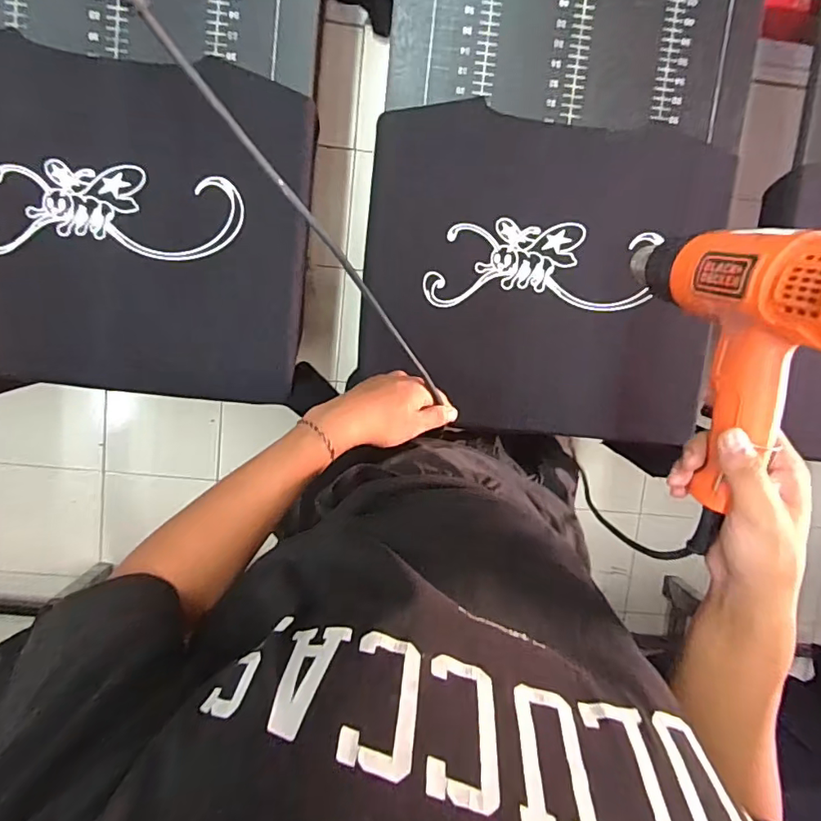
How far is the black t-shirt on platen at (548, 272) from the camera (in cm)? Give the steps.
Opposite edges: (366, 223), (726, 223)
True span ~ 40.6 cm
Span in the image = 726 - 366 = 360 px
Focal length ~ 520 px
Distance = focal length * true span / span in the image = 520 * 40.6 / 360 = 58.6 cm
